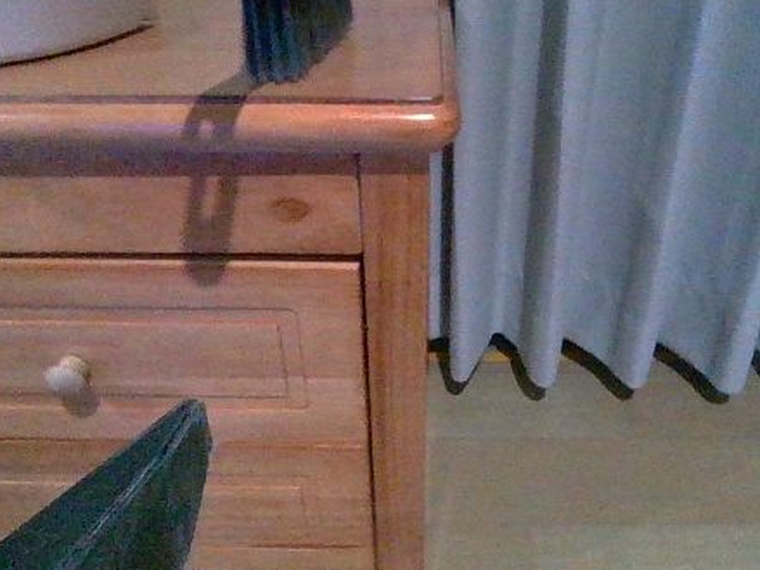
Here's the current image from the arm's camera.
Looking at the image, how far left or right of the fingertips is the pale handle at pixel (68, 380)? Answer in a sentence.
=> Centering the tool tip on the pale handle at pixel (68, 380) calls for a sideways translation of 0.235 metres left.
Approach-axis distance from fingertips to the pale handle at pixel (68, 380), please. Answer in a sentence.
=> Depth-wise, along the approach, the pale handle at pixel (68, 380) lies in front of the fingers by 0.263 metres.
